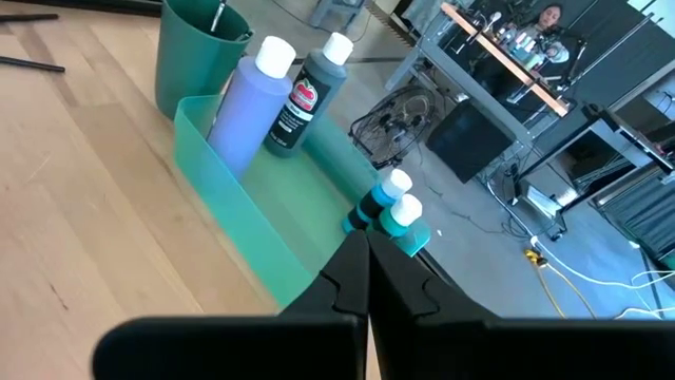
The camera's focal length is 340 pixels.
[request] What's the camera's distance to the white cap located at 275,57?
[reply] ~0.271 metres
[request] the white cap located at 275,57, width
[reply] ~0.026 metres
